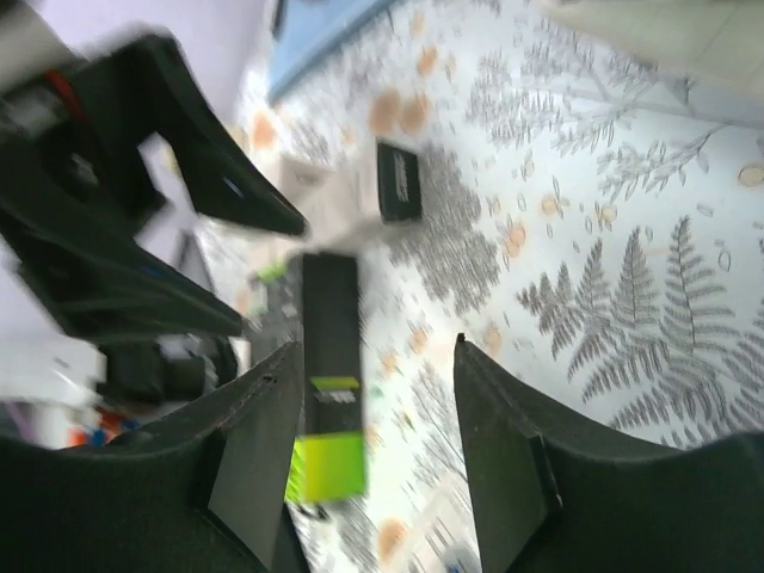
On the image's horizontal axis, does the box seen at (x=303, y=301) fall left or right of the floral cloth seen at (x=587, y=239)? left
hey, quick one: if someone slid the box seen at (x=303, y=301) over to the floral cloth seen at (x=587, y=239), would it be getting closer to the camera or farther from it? closer
